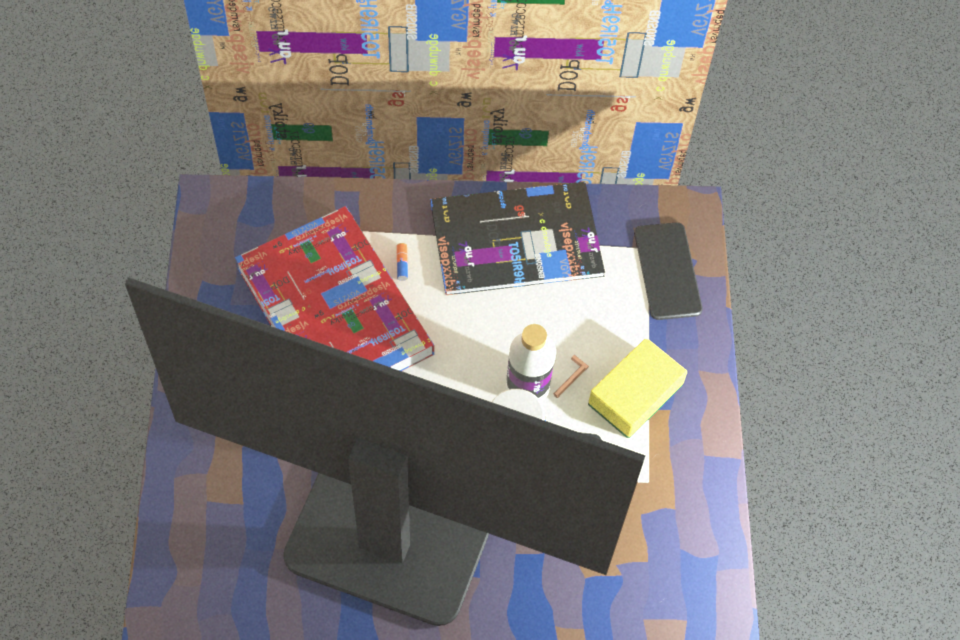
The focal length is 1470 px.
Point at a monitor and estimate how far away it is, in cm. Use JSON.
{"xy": [388, 458], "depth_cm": 150.1}
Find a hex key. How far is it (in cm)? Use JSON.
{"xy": [572, 377], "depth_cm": 185.5}
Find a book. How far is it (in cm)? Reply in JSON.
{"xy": [335, 292], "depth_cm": 187.8}
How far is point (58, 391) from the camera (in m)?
2.620
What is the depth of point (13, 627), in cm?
241.6
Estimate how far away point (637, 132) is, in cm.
232.5
